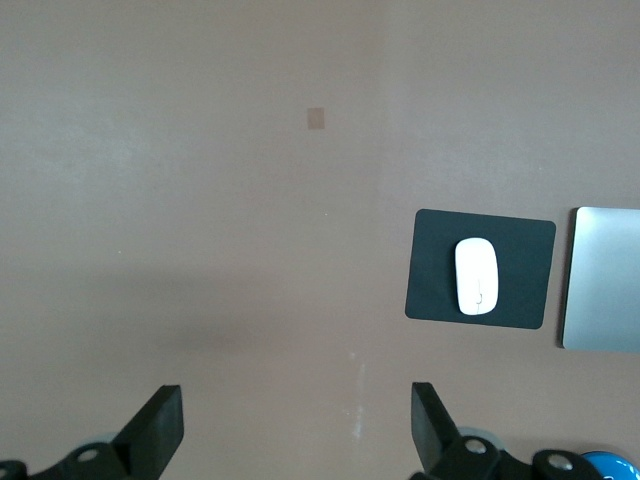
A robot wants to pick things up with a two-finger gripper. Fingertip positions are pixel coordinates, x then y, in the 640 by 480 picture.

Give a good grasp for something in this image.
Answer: [[446, 277], [499, 275]]

